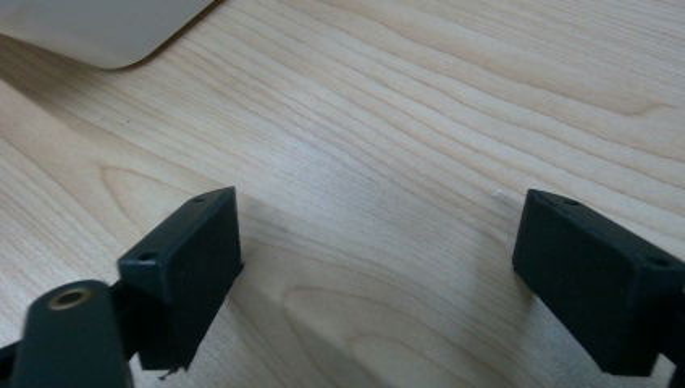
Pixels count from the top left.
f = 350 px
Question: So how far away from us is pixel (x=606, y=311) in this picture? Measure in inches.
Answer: Estimated at 2.5 inches.

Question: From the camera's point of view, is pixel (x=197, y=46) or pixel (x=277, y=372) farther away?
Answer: Pixel (x=197, y=46).

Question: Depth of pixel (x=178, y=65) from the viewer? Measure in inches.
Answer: 5.5 inches, roughly.

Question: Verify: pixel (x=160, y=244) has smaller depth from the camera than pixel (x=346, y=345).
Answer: yes

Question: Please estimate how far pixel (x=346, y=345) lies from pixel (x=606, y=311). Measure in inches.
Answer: That's roughly 2.2 inches.

